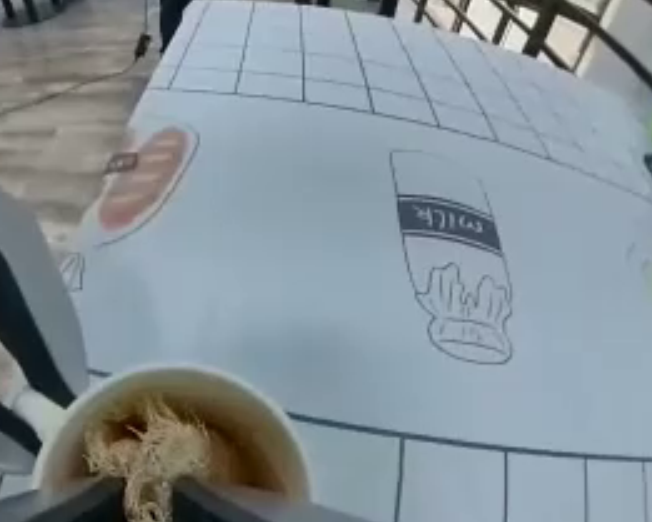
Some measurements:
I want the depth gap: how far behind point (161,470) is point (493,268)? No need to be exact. Approximately 0.20 m
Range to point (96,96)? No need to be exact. Approximately 1.54 m
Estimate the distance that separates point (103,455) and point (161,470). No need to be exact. Approximately 0.02 m
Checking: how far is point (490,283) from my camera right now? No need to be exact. Approximately 0.29 m
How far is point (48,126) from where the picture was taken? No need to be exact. Approximately 1.35 m
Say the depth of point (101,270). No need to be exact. Approximately 0.21 m
